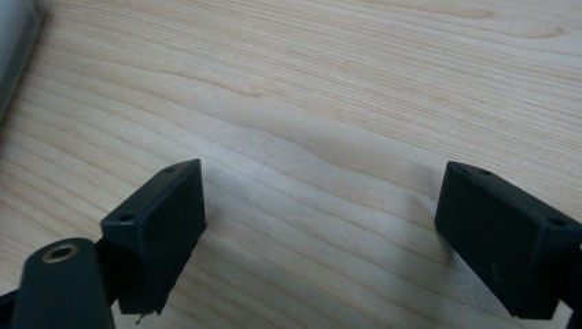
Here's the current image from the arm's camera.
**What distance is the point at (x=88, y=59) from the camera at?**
roughly 13.9 cm

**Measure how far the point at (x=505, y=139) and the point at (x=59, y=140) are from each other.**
roughly 17.6 cm

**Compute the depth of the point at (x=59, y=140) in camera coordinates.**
roughly 11.8 cm

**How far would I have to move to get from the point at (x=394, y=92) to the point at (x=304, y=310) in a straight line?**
roughly 9.3 cm

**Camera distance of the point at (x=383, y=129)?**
roughly 11.9 cm

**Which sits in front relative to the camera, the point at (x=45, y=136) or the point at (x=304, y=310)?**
the point at (x=304, y=310)

